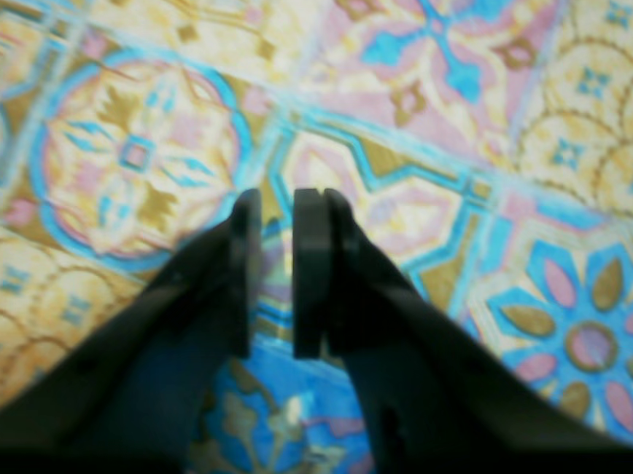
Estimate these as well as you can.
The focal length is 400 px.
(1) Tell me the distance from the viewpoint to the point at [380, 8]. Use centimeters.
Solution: approximately 15.3 cm
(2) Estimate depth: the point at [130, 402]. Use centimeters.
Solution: approximately 6.0 cm
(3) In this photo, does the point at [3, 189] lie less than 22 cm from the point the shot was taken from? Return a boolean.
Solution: true
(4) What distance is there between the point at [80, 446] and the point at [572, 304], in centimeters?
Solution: approximately 15.1 cm
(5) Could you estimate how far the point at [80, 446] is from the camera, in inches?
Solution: approximately 1.9 in
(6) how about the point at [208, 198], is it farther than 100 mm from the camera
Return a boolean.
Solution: true
